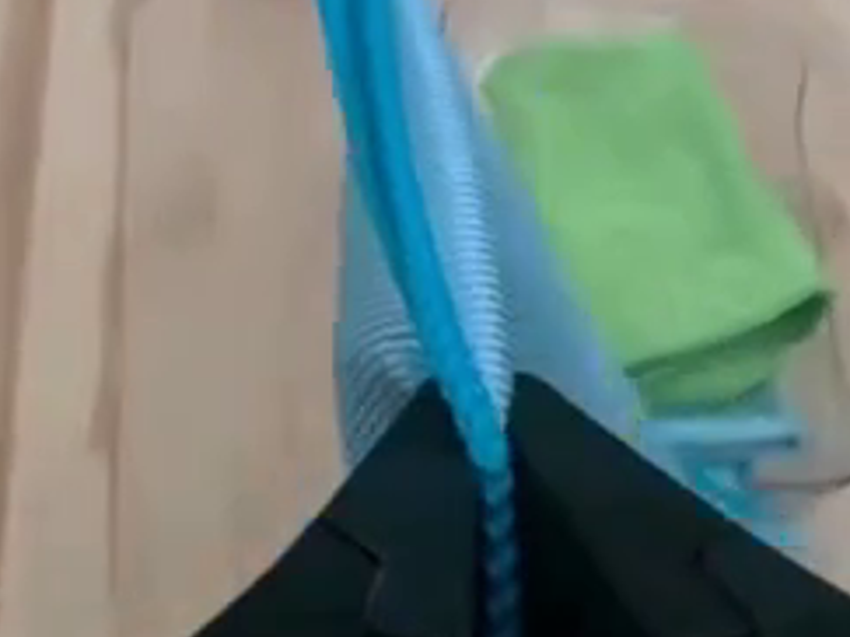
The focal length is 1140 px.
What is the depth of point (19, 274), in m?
0.558
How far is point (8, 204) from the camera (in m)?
0.586
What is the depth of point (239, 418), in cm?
51.2
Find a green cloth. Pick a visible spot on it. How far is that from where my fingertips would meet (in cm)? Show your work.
Where the fingertips would meet: pixel (475, 423), depth ~ 10.9 cm
Green cloth: pixel (676, 236), depth ~ 47.0 cm
Ahead = object depth - fingertip depth = 47.0 - 10.9 = 36.1 cm
Right of the fingertips ~ 11.9 cm
Down from the fingertips ~ -1.6 cm
Straight-line distance = sqrt(ahead**2 + right**2 + down**2) = sqrt(36.1**2 + 11.9**2 + (-1.6)**2) = 38.0 cm
